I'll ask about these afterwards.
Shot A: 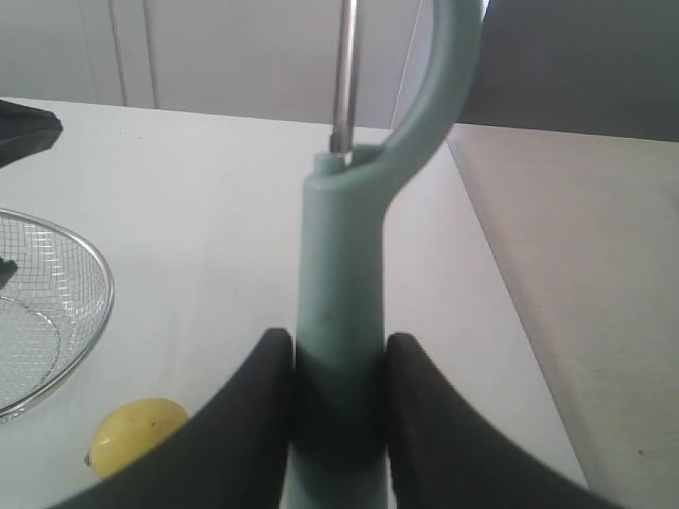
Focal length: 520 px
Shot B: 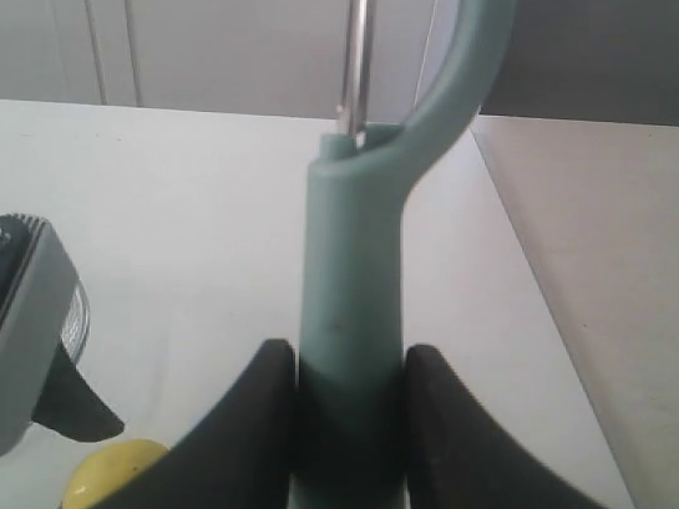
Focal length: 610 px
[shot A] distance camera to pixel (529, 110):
108 centimeters.
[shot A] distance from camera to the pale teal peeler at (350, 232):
10 centimeters.
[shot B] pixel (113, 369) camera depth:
47 centimeters.
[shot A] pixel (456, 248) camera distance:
59 centimeters.
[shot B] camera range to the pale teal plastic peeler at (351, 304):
10 centimeters.
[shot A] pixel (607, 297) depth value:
56 centimeters.
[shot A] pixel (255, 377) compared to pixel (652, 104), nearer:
Pixel (255, 377).
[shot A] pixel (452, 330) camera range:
50 centimeters.
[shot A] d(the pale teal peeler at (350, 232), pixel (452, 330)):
42 centimeters.
